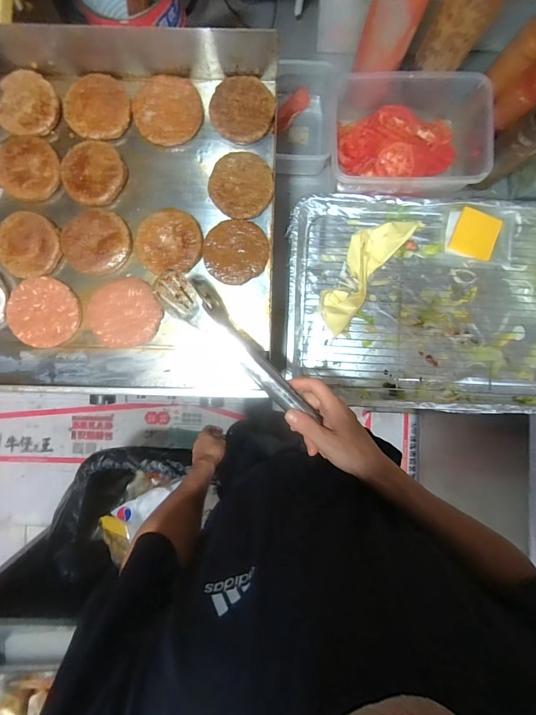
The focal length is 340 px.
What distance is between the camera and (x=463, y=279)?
0.648 meters

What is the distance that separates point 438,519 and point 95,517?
0.874 metres

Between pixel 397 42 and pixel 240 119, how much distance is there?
0.872ft

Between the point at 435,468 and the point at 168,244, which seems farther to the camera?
the point at 435,468

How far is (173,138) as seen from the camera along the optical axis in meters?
0.488

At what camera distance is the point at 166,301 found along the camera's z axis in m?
0.400

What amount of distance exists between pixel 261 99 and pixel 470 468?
44.84 inches

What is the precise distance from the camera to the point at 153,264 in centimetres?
49.1

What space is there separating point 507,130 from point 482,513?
1009 mm

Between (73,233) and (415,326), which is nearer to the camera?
(73,233)

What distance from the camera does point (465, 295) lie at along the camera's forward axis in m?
0.650

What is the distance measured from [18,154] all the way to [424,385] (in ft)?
2.473

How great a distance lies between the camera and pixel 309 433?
382 mm

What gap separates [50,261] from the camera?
1.601 ft

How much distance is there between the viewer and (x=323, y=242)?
2.130ft

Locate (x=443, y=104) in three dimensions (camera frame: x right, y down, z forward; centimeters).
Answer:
(32.0, -46.3, 61.8)

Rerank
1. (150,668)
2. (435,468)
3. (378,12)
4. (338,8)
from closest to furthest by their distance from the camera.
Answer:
(150,668), (378,12), (338,8), (435,468)

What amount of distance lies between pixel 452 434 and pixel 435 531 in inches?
37.74

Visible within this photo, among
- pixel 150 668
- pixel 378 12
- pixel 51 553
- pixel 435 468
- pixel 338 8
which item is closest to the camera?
pixel 150 668

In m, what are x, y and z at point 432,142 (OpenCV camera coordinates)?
(0.293, -0.385, 0.606)

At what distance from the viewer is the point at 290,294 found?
0.638 meters

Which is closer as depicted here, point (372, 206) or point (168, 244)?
point (168, 244)

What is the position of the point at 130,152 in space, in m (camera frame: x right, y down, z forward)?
(-0.203, -0.304, 0.499)
